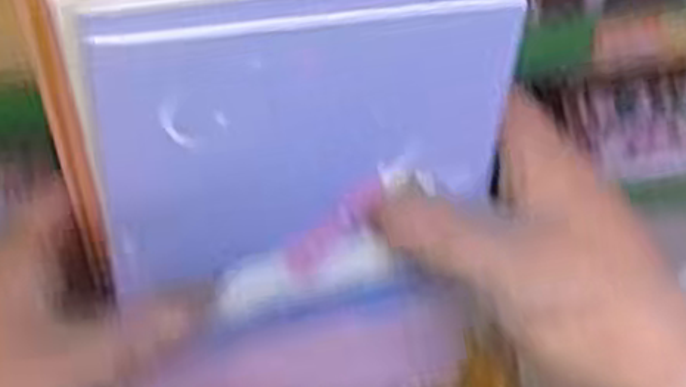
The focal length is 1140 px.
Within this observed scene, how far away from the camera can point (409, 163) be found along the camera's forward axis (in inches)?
15.66

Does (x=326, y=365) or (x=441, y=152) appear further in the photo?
(x=326, y=365)

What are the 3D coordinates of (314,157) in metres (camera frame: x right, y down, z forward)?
(-0.010, -0.012, 0.387)

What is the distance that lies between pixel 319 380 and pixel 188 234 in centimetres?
9.8

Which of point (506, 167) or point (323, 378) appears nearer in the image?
point (506, 167)

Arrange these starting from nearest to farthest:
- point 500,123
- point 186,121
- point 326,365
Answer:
point 186,121
point 500,123
point 326,365

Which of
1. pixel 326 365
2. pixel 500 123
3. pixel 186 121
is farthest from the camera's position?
pixel 326 365

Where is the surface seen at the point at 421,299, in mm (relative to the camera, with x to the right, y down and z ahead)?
(30, 40, 438)

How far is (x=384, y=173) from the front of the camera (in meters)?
0.399

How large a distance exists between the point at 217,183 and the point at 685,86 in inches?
21.64

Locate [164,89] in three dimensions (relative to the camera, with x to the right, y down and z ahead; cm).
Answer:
(-5.5, -3.2, 34.7)

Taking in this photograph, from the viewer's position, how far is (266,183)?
15.29 inches

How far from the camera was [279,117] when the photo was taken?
0.370 metres

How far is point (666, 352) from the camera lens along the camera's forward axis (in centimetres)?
37.8

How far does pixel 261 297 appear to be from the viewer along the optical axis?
0.422 metres

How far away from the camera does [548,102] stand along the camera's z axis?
830mm

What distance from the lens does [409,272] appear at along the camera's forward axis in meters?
0.427

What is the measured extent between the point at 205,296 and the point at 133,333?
3.1cm

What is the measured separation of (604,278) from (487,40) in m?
0.088

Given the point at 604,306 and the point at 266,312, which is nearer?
the point at 604,306

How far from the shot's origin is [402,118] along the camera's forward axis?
38.4 cm

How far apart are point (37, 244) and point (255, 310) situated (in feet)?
0.274

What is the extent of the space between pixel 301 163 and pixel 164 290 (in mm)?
70
